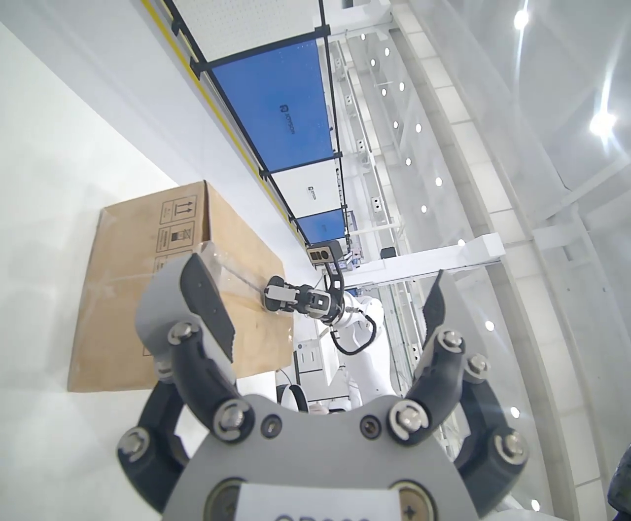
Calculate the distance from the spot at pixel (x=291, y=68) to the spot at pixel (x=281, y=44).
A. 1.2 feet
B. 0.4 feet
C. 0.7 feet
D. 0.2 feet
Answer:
C.
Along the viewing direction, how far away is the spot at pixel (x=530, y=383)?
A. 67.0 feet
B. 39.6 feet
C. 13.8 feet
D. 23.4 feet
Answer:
C.
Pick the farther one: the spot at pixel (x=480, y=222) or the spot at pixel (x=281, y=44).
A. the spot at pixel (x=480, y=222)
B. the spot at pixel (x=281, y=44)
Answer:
A.
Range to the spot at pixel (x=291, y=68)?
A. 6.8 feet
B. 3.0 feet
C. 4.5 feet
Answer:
A.
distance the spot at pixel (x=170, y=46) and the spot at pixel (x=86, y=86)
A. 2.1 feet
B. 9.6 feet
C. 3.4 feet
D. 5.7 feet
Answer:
C.
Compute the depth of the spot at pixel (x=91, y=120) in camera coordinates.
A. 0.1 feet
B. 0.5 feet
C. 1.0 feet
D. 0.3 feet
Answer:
C.
